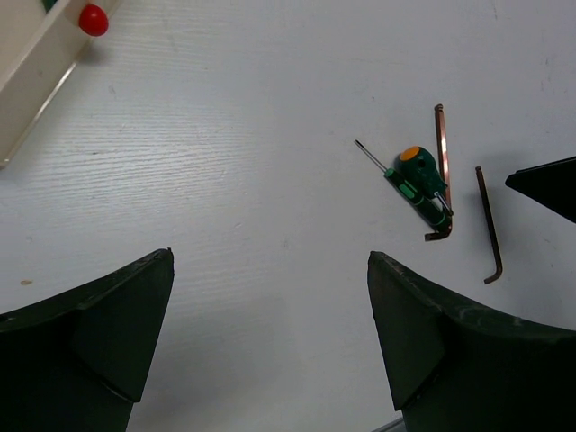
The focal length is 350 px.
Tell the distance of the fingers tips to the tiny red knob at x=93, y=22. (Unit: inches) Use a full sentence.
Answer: The tiny red knob at x=93, y=22 sits 8.0 in from the gripper's fingertips.
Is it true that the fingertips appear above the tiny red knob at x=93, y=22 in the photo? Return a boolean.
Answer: False.
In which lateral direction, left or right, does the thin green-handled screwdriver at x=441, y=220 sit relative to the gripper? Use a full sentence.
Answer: To grasp the thin green-handled screwdriver at x=441, y=220, the jaws have to slide right.
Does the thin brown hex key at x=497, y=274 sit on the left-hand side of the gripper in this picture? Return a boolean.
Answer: False
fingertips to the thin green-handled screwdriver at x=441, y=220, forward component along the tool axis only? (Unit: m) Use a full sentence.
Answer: For the fingertips to be even with the thin green-handled screwdriver at x=441, y=220, the arm must advance 0.169 m.
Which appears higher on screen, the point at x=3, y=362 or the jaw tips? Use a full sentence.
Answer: In the photo, the jaw tips appear higher than the point at x=3, y=362.
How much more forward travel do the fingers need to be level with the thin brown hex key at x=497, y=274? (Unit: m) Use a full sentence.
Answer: Along where the gripper points, the separation between its tips and the thin brown hex key at x=497, y=274 is 0.149 m.
